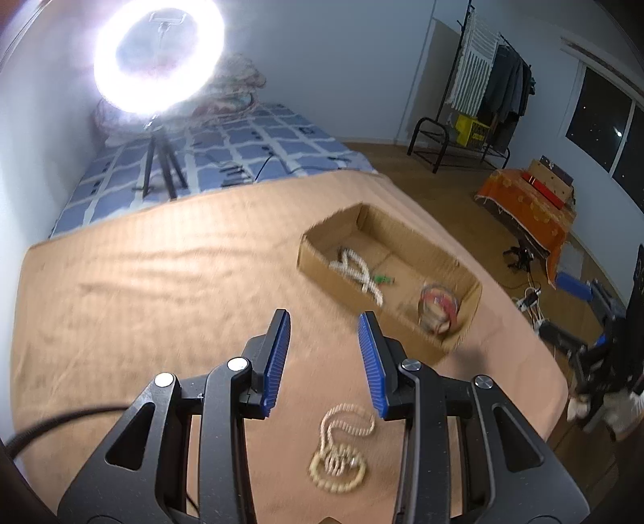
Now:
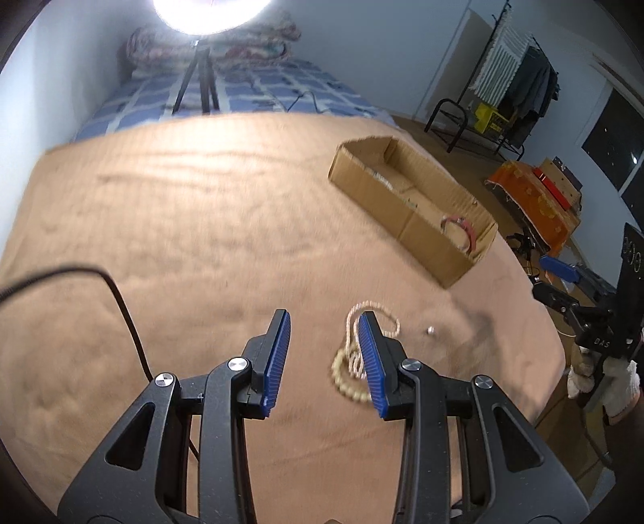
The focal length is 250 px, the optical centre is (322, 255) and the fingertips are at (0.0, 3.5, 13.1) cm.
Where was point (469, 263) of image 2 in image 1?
[442, 351]
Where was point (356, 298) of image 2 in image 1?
[329, 403]
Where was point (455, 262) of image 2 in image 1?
[431, 351]
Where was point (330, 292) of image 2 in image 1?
[303, 401]
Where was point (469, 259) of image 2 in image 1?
[444, 350]
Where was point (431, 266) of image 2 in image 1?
[408, 353]
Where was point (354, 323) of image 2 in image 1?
[328, 428]
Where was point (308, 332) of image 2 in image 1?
[286, 441]
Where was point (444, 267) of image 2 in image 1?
[421, 355]
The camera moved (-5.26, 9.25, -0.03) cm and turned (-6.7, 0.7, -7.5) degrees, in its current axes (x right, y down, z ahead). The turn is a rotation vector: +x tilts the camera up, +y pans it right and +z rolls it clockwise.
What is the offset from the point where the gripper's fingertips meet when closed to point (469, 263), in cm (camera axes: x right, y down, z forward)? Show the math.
In image 1: (442, 351)
Lens distortion: too large to triangulate
Depth ~ 26.8 cm
Right of the camera ~ 17.9 cm
Down from the camera ~ 1.0 cm
From the fingertips = (right, down, depth) - fingertips = (17.9, 1.0, 26.8) - (0.0, 3.5, 13.1) = (17.9, -2.5, 13.7) cm
Between the fingers? no
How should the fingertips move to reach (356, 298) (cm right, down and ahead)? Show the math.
In image 1: (329, 403)
Lens distortion: too large to triangulate
Depth ~ 27.1 cm
Right of the camera = (x - centre x) * depth / focal length = (356 - 322) * 27.1 / 250 = 3.7 cm
Down from the camera = (y - centre y) * depth / focal length = (298 - 255) * 27.1 / 250 = 4.7 cm
From the fingertips = (right, down, depth) - fingertips = (3.7, 4.7, 27.1) - (0.0, 3.5, 13.1) = (3.7, 1.2, 14.0) cm
Between the fingers? no
